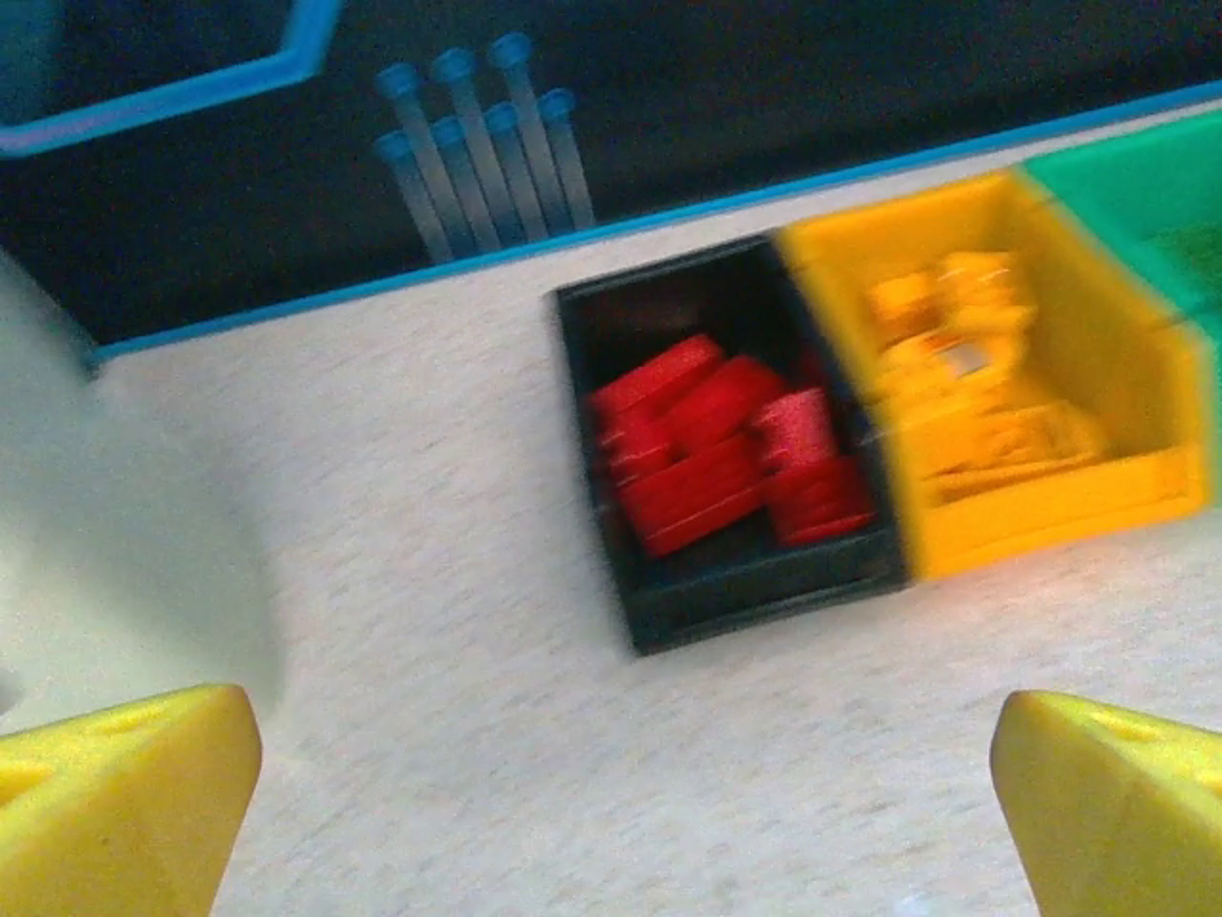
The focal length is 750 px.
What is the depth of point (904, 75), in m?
0.495
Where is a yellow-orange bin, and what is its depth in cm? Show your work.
Location: (1110, 371)
Opposite edges: (866, 401), (1171, 323)
Size in the image = √((1171 - 866)² + (401 - 323)²) = 315 px
Real size ≈ 12.5 cm
Depth = focal length · real size / size in the image = 750 · 12.5 / 315 = 29.8 cm
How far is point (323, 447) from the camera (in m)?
0.457
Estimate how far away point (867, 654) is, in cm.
31.3
